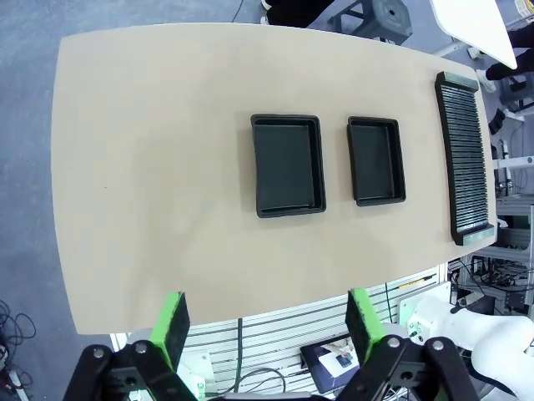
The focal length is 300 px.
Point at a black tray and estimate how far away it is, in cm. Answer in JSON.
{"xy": [289, 181], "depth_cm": 58.7}
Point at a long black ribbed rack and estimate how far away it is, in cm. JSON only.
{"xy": [455, 89], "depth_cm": 71.1}
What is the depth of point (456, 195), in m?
0.709
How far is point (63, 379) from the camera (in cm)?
116.1
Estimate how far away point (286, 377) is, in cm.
74.1
